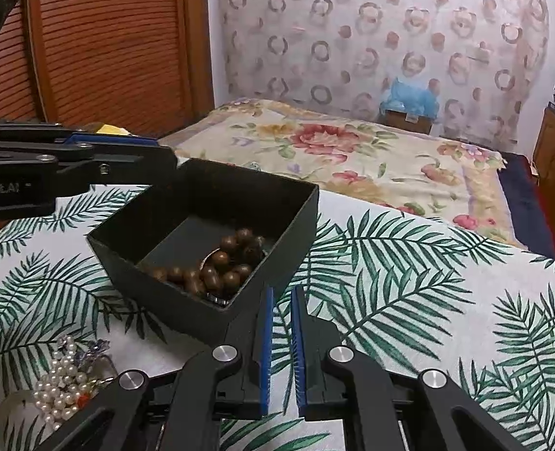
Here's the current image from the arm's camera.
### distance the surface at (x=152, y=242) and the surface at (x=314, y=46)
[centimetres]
200.7 cm

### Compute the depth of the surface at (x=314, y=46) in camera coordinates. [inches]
70.3 in

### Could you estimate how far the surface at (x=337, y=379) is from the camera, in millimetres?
72 mm

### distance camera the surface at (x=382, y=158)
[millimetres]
1032 mm

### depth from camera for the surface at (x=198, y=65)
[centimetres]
142.7 cm

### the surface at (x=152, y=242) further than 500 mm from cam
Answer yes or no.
No

